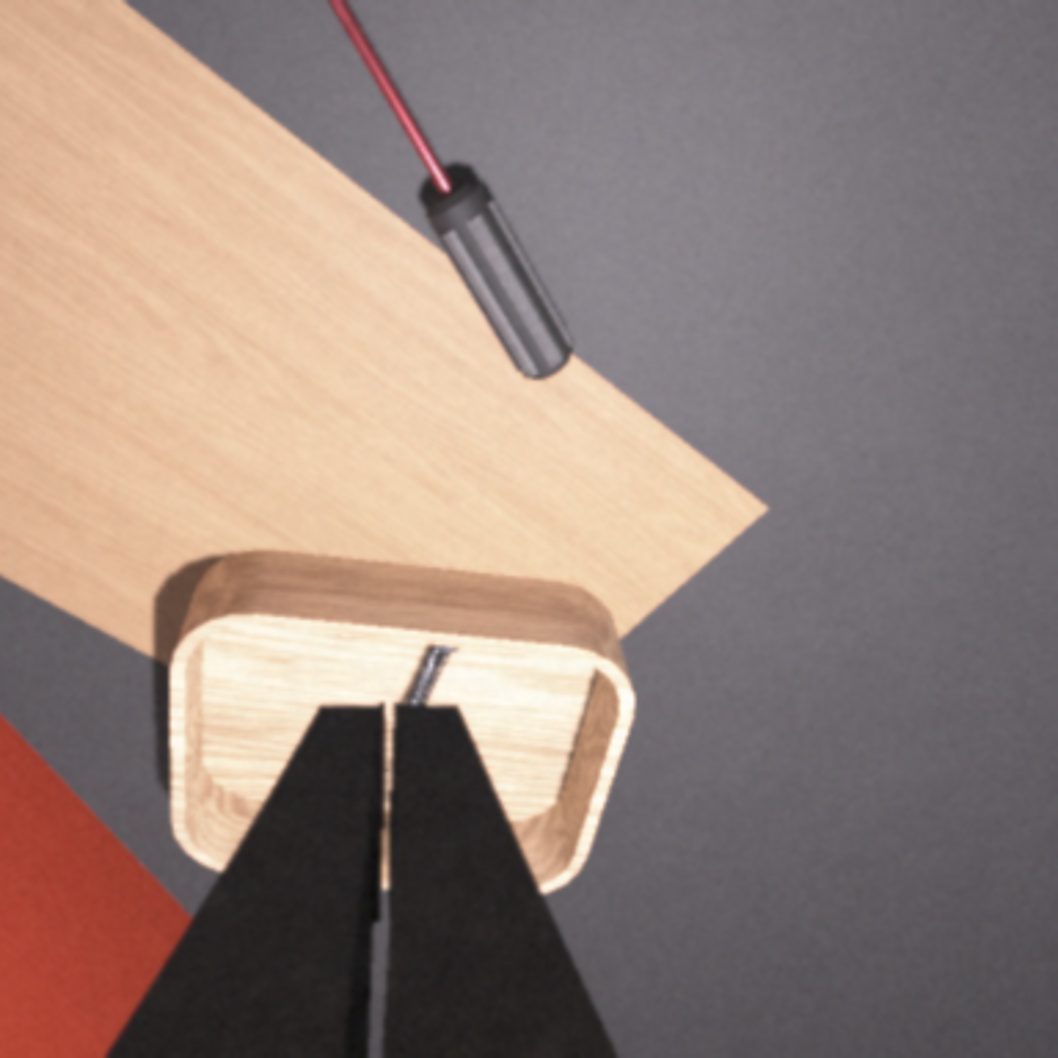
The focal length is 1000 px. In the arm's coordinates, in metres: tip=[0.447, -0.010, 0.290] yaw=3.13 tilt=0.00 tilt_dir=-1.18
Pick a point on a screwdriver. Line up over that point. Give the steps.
Screwdriver: at (478, 243)
Going straight down, the gripper lands at: (416, 172)
Error right in the picture: about 0.022 m
Error up in the picture: about -0.019 m
Picture right, in the arm's axes = (cos(yaw), sin(yaw)) = (cos(3.13), sin(3.13)) = (-1.000, 0.012)
Picture up, in the arm's axes = (-sin(yaw), cos(yaw)) = (-0.012, -1.000)
Move = error right * picture right + error up * picture up = 0.022 * (-1.000, 0.012) + (-0.019) * (-0.012, -1.000) = (-0.022, 0.019) m
Target = tip + move = (0.447, -0.010) + (-0.022, 0.019) = (0.425, 0.009) m
Length of the move = sqrt((-0.022)^2 + 0.019^2) = 0.029 m
Lined up before moving (within 0.02 m)? 0.029 >= 0.02, so no
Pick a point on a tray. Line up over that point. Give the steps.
Tray: at (508, 701)
Going straight down, the gripper lands at: (416, 172)
Error right in the picture: about 0.045 m
Error up in the picture: about -0.254 m
Picture right, in the arm's axes = (cos(yaw), sin(yaw)) = (cos(3.13), sin(3.13)) = (-1.000, 0.012)
Picture up, in the arm's axes = (-sin(yaw), cos(yaw)) = (-0.012, -1.000)
Move = error right * picture right + error up * picture up = 0.045 * (-1.000, 0.012) + (-0.254) * (-0.012, -1.000) = (-0.042, 0.255) m
Target = tip + move = (0.447, -0.010) + (-0.042, 0.255) = (0.405, 0.245) m
Length of the move = sqrt((-0.042)^2 + 0.255^2) = 0.258 m
Lined up before moving (within 0.02 m)? 0.258 >= 0.02, so no
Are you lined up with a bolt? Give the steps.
Bolt: at (431, 673)
Going straight down, the gripper lands at: (416, 172)
Error right in the picture: about 0.007 m
Error up in the picture: about -0.226 m
Picture right, in the arm's axes = (cos(yaw), sin(yaw)) = (cos(3.13), sin(3.13)) = (-1.000, 0.012)
Picture up, in the arm's axes = (-sin(yaw), cos(yaw)) = (-0.012, -1.000)
Move = error right * picture right + error up * picture up = 0.007 * (-1.000, 0.012) + (-0.226) * (-0.012, -1.000) = (-0.004, 0.226) m
Target = tip + move = (0.447, -0.010) + (-0.004, 0.226) = (0.443, 0.216) m
Length of the move = sqrt((-0.004)^2 + 0.226^2) = 0.226 m
Lined up (within 0.02 m)? 0.226 >= 0.02, so no
